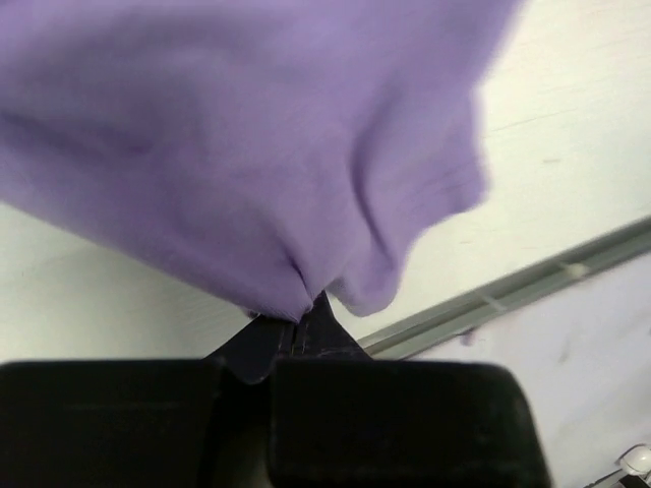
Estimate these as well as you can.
### Say which is more distant from the camera: the grey rail at (x=529, y=285) or the purple cloth at (x=253, y=132).
The grey rail

### Say which is more distant from the camera: point (x=538, y=148) or point (x=156, y=128).
Point (x=538, y=148)

### Say which is more distant from the camera: point (x=130, y=250) or point (x=387, y=281).
Point (x=387, y=281)

### Say which is more distant from the camera: point (x=198, y=103) or point (x=515, y=269).
Point (x=515, y=269)

